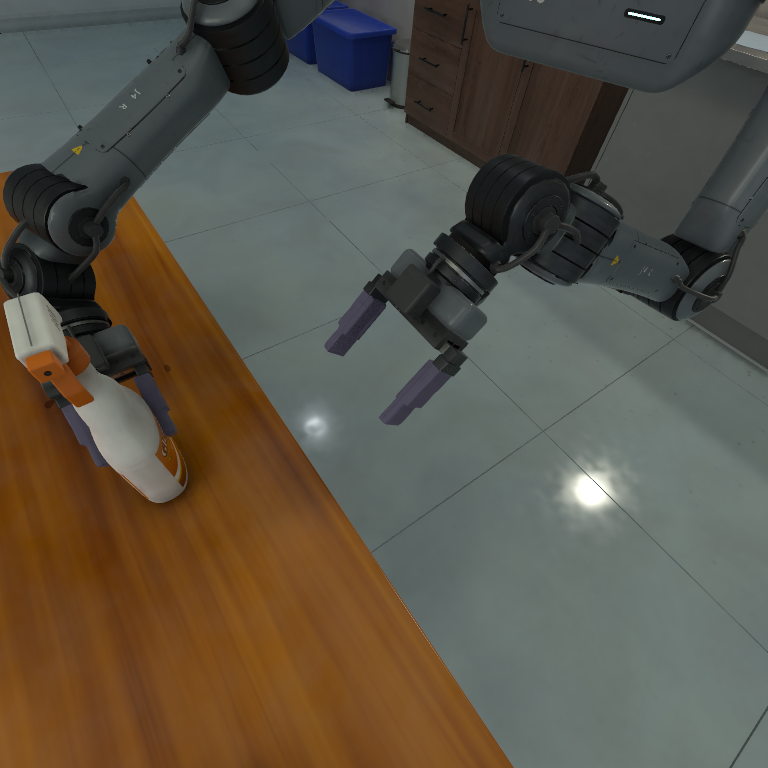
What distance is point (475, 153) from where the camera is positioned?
2.579m

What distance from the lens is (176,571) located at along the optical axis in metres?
0.448

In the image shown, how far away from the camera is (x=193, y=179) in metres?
2.323

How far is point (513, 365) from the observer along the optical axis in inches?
65.19

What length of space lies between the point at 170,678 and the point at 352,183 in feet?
8.227

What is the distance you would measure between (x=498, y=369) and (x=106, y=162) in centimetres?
143.9

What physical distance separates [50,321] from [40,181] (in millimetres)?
202

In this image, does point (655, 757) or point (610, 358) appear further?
point (610, 358)

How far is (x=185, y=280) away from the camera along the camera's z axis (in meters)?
0.726

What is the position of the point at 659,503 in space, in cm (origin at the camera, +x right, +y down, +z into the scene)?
(90.9, 39.4, 134.2)

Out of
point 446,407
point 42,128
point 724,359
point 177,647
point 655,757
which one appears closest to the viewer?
point 177,647

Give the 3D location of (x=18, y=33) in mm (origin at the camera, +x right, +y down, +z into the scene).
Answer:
(-3165, -3036, 3524)

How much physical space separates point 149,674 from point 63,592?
5.18 inches

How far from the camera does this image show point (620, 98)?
2.006 metres

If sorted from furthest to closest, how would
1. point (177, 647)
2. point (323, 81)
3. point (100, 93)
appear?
point (323, 81) → point (100, 93) → point (177, 647)

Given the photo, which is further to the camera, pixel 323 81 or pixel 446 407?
pixel 323 81

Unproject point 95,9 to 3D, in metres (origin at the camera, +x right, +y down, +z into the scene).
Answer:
(-2.642, -3.430, 3.726)

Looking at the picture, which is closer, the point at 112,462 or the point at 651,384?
the point at 112,462

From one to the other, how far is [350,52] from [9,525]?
369.5cm

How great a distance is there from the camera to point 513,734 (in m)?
0.966

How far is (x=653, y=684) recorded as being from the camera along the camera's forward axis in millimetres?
1044

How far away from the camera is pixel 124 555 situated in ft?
1.488

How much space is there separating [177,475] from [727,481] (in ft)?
5.653
